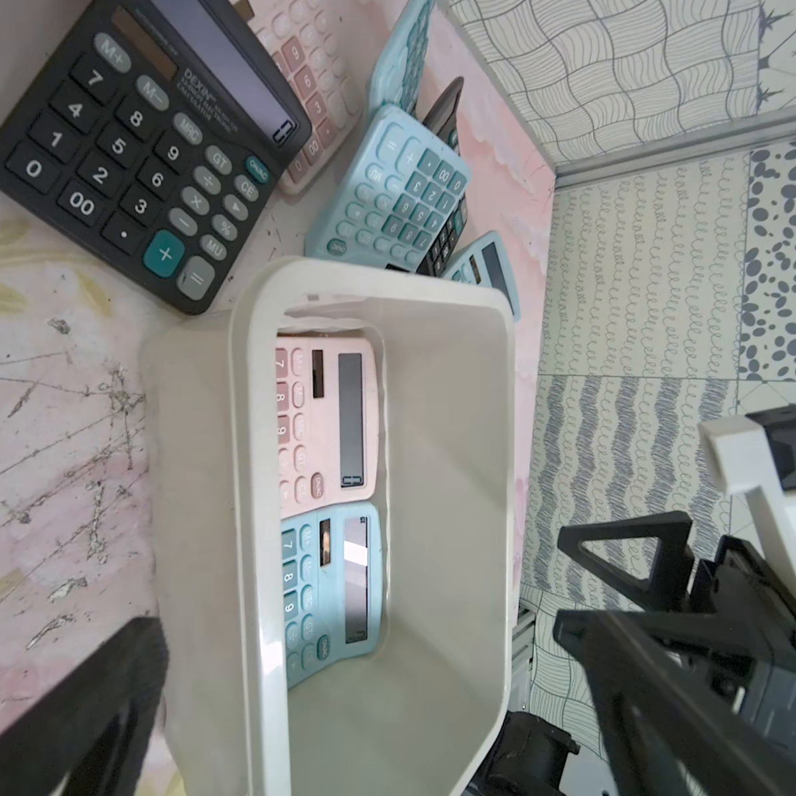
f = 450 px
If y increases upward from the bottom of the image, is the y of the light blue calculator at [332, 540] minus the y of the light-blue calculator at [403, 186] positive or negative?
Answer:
negative
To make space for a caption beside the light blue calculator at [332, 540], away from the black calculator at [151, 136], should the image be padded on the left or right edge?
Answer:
right
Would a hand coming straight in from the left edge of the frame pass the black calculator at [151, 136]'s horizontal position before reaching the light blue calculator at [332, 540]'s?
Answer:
yes
